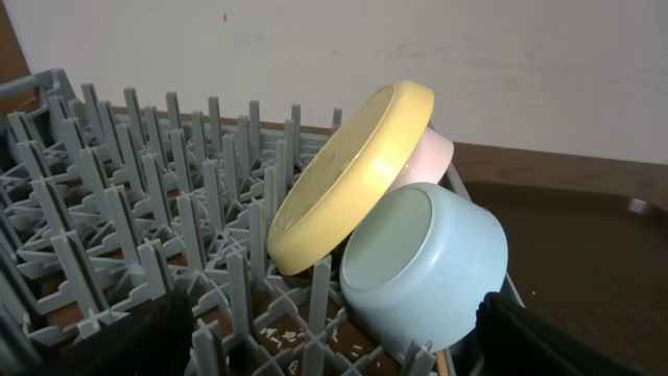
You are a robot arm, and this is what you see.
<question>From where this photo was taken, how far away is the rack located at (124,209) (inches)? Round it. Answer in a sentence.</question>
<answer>I'd say 10 inches.</answer>
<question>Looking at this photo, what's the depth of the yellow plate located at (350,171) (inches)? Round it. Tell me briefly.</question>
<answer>Somewhere near 8 inches.</answer>
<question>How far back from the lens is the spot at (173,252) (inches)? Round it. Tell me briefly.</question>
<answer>Maybe 12 inches.</answer>
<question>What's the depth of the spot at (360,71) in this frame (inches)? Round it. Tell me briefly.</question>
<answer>Roughly 22 inches.</answer>
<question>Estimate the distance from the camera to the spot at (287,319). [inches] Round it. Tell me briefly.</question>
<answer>Around 11 inches.</answer>
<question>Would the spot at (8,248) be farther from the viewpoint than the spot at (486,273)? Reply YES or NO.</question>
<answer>YES.</answer>
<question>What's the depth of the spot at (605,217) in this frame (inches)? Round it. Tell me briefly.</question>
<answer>17 inches, roughly.</answer>
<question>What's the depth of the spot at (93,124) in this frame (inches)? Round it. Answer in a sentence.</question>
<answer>I'd estimate 18 inches.</answer>
